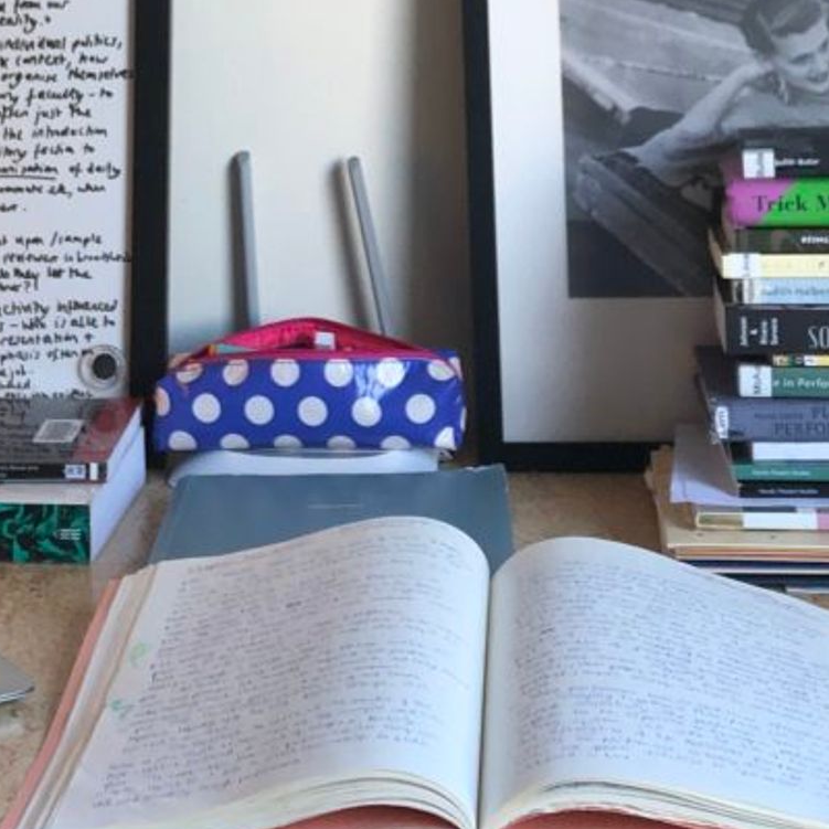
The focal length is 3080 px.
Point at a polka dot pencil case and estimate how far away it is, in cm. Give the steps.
Pixel: (310, 391)
Endpoints: (151, 397), (465, 389)
Span in pixels = √((465 − 151)² + (397 − 389)²) = 314 px
Real span ≈ 18.4 cm
Depth = focal length × real span ÷ span in pixels = 3080 × 18.4 ÷ 314 = 180.5 cm
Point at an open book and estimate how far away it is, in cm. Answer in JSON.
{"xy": [481, 707], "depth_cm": 147.9}
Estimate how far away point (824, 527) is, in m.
1.650
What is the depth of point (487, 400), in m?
1.853
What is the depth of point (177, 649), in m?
1.545
